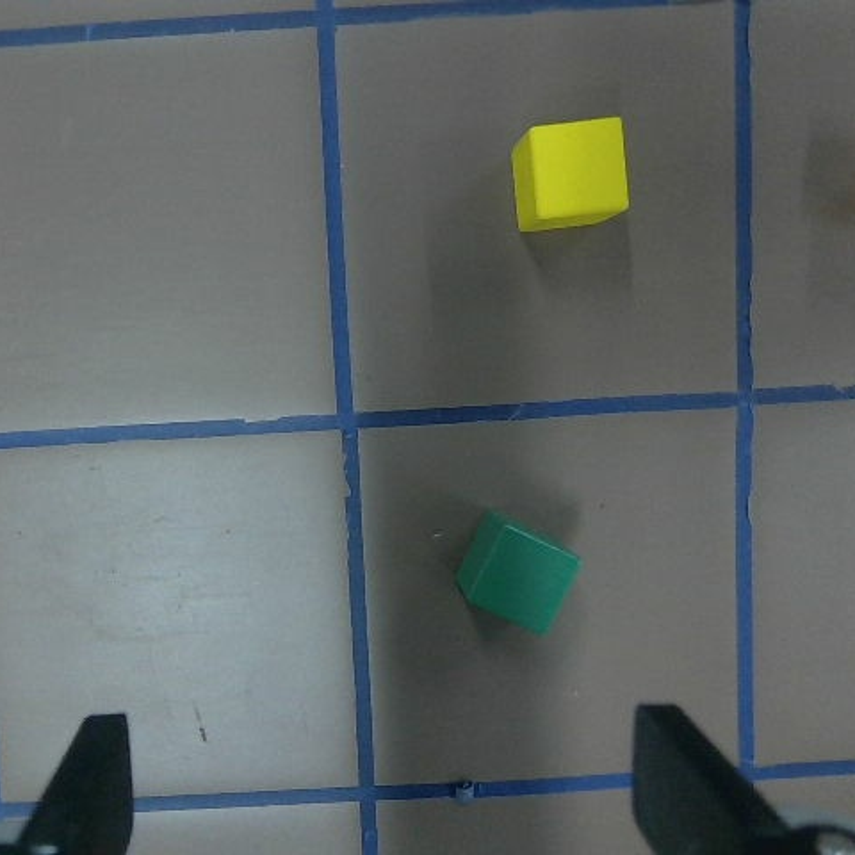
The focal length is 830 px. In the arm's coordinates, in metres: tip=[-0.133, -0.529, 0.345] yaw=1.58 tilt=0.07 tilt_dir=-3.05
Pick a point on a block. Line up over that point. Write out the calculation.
Block: at (569, 164)
Where the gripper would land: (339, 500)
Offset right in the image ≈ 0.124 m
Offset up in the image ≈ 0.186 m
Image right, in the arm's axes = (cos(yaw), sin(yaw)) = (cos(1.58), sin(1.58)) = (-0.009, 1.000)
Image up, in the arm's axes = (-sin(yaw), cos(yaw)) = (-1.000, -0.009)
Move = offset right × image right + offset up × image up = 0.124 × (-0.009, 1.000) + 0.186 × (-1.000, -0.009) = (-0.187, 0.122) m
Target = tip + move = (-0.133, -0.529) + (-0.187, 0.122) = (-0.320, -0.407) m
Distance to move = √((-0.187)² + 0.122²) = 0.223 m
Lined up before moving (within 0.02 m)? 0.223 ≥ 0.02, so no
